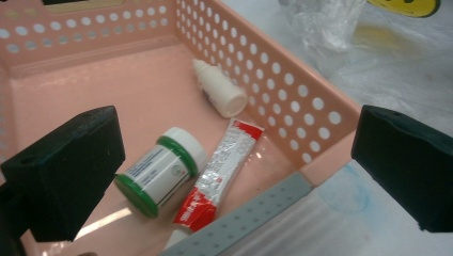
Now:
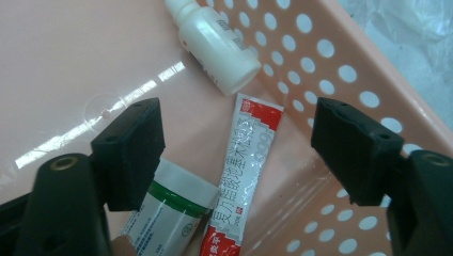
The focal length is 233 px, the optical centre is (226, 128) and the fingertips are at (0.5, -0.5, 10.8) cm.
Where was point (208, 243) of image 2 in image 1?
[190, 198]
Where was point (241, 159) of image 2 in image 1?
[227, 150]
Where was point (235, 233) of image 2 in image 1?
[213, 195]
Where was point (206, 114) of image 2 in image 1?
[207, 128]
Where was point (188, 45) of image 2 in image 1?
[202, 84]
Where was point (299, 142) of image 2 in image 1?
[276, 154]
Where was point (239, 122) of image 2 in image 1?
[229, 131]
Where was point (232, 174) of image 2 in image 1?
[218, 158]
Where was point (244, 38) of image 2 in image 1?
[237, 82]
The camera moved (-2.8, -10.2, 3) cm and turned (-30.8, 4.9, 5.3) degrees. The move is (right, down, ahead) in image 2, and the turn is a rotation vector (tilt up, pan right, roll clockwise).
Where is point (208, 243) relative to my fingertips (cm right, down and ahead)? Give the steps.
Same point in image 1: (190, 198)
Lens distortion: small
Without the rotation = (190, 198) rotated by (30.8, -4.9, -5.3) degrees = (170, 74)
Disparity in y = 74 - 243 = -169 px
Pixels from centre = 74 - 128 = -54 px
Depth = (focal length * move down - pixels from centre * move ahead) / disparity = (233 * (-10.2) - (-54) * 3) / (-169) = (-2376.6 - (-162)) / (-169) = -2214.6 / (-169) = 13.1 cm
Right of the camera = (x - centre x) * depth / focal length = (208 - 226) * 13.1 / 233 = -1.0 cm
Down from the camera = (y - centre y) * depth / focal length = (243 - 128) * 13.1 / 233 = 6.5 cm
Offset = (right, down, depth) - fingertips = (-1.0, 6.5, 13.1) - (0.5, -0.5, 10.8) = (-1.5, 7.0, 2.3) cm
If I closed now, would that point be between the fingertips? no
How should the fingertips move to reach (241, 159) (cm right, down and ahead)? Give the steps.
Same point in image 1: (227, 150)
Lens distortion: small
Without the rotation = (227, 150) rotated by (30.8, -4.9, -5.3) degrees = (202, 18)
Disparity in y = 18 - 159 = -141 px
Pixels from centre = 18 - 128 = -110 px
Depth = (focal length * move down - pixels from centre * move ahead) / disparity = (233 * (-10.2) - (-110) * 3) / (-141) = (-2376.6 - (-330)) / (-141) = -2046.6 / (-141) = 14.5 cm
Right of the camera = (x - centre x) * depth / focal length = (241 - 226) * 14.5 / 233 = 0.9 cm
Down from the camera = (y - centre y) * depth / focal length = (159 - 128) * 14.5 / 233 = 1.9 cm
Offset = (right, down, depth) - fingertips = (0.9, 1.9, 14.5) - (0.5, -0.5, 10.8) = (0.4, 2.4, 3.7) cm
If I closed now, would that point be between the fingertips? no
